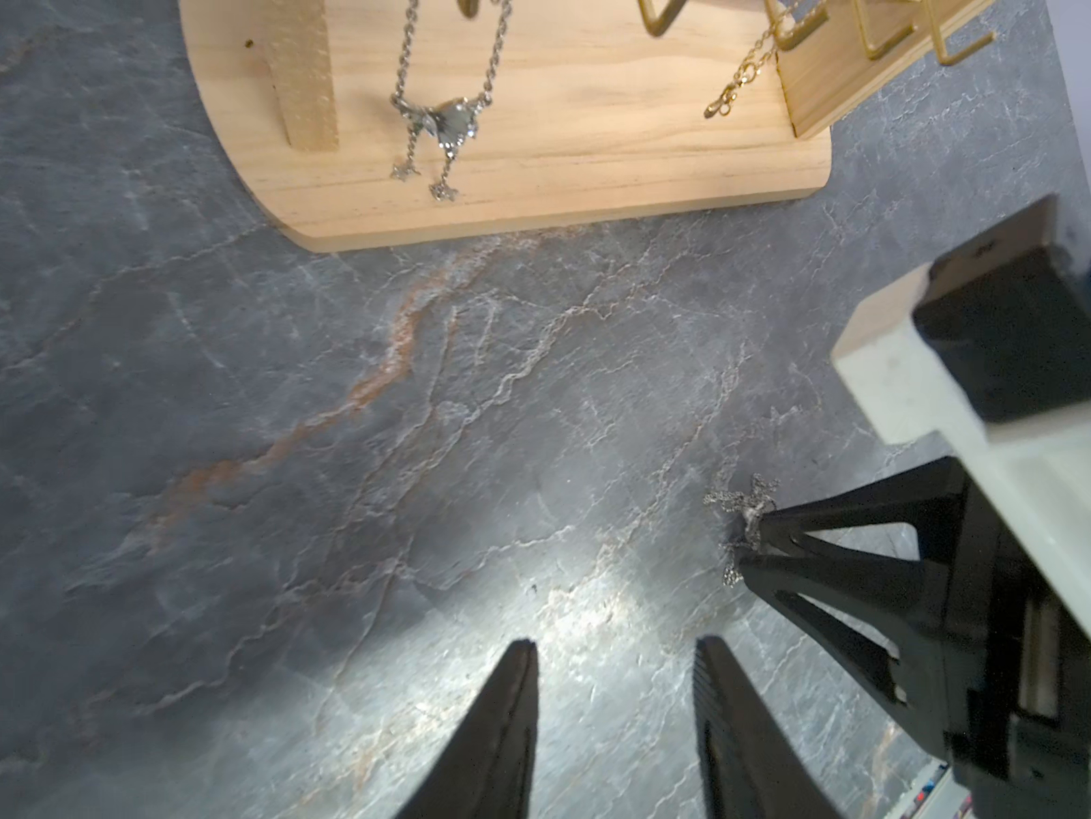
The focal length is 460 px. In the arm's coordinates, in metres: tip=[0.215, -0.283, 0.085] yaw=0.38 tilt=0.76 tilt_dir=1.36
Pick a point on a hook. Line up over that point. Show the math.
Hook: pixel (936, 29)
Going straight down, the gripper lands at: (512, 589)
Gap right in the image ≈ 0.115 m
Gap up in the image ≈ 0.175 m
Image right, in the arm's axes = (cos(yaw), sin(yaw)) = (cos(0.38), sin(0.38)) = (0.929, 0.371)
Image up, in the arm's axes = (-sin(yaw), cos(yaw)) = (-0.371, 0.929)
Move = gap right × image right + gap up × image up = 0.115 × (0.929, 0.371) + 0.175 × (-0.371, 0.929) = (0.042, 0.205) m
New position = tip + move = (0.215, -0.283) + (0.042, 0.205) = (0.257, -0.078) m
Length of the move = √(0.042² + 0.205²) = 0.209 m
Lined up before moving (within 0.02 m)? 0.209 ≥ 0.02, so no
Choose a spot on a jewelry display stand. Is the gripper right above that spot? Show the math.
Jewelry display stand: pixel (595, 143)
Going straight down, the gripper lands at: (512, 589)
Gap right in the image ≈ 0.023 m
Gap up in the image ≈ 0.152 m
Image right, in the arm's axes = (cos(yaw), sin(yaw)) = (cos(0.38), sin(0.38)) = (0.929, 0.371)
Image up, in the arm's axes = (-sin(yaw), cos(yaw)) = (-0.371, 0.929)
Move = gap right × image right + gap up × image up = 0.023 × (0.929, 0.371) + 0.152 × (-0.371, 0.929) = (-0.035, 0.150) m
New position = tip + move = (0.215, -0.283) + (-0.035, 0.150) = (0.180, -0.133) m
Length of the move = √((-0.035)² + 0.150²) = 0.154 m
Lined up (within 0.02 m)? 0.154 ≥ 0.02, so no
